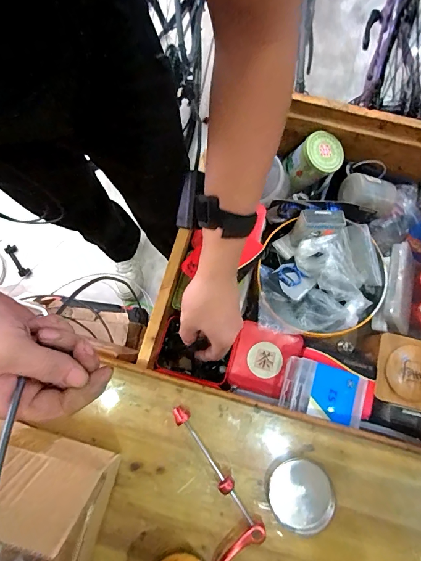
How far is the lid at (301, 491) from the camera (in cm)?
36.9
